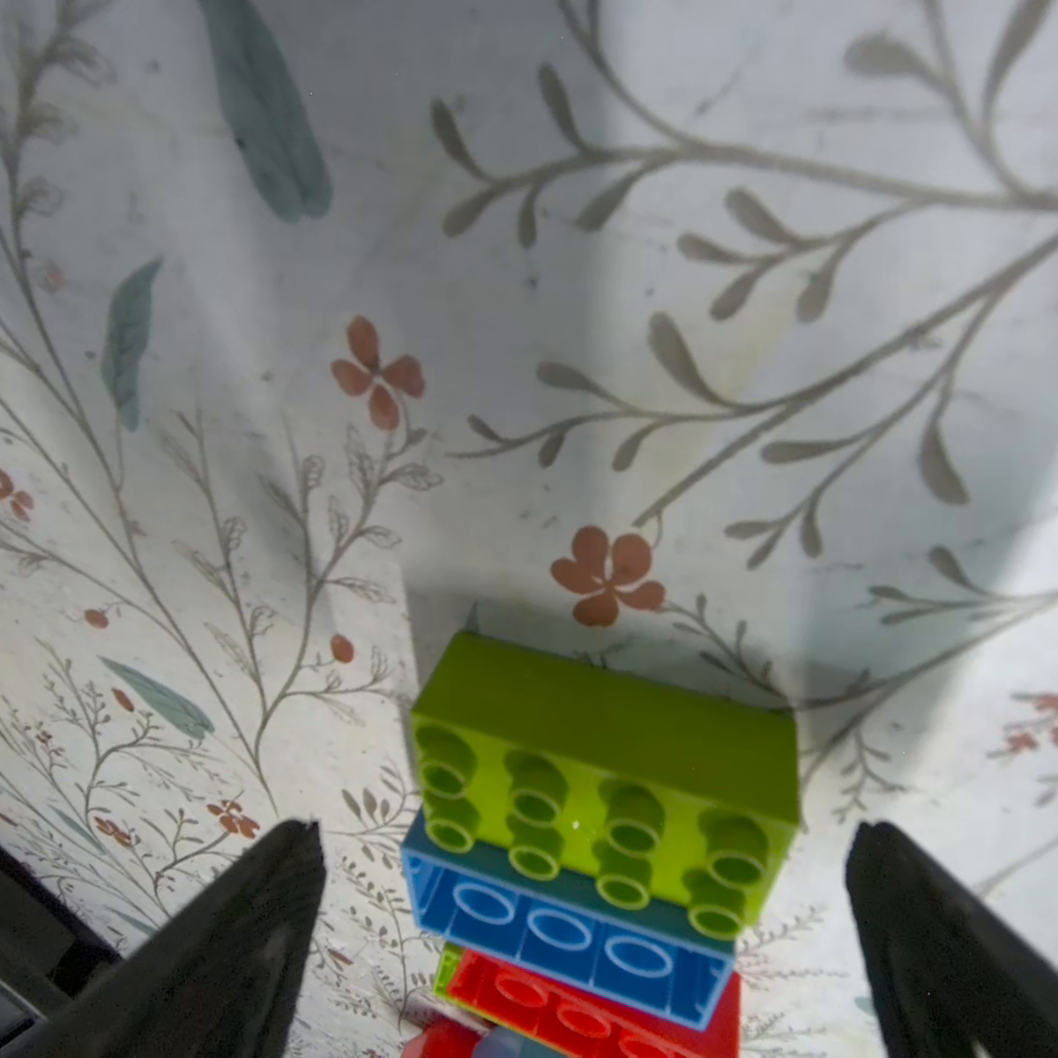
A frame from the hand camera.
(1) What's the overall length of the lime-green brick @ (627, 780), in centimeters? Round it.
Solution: 6
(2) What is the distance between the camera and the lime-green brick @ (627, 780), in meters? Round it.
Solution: 0.09
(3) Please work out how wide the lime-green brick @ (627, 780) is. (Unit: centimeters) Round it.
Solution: 3
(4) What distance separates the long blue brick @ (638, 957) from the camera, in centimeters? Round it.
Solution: 12
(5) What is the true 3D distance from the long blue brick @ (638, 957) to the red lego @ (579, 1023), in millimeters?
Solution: 40
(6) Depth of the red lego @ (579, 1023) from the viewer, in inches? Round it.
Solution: 6
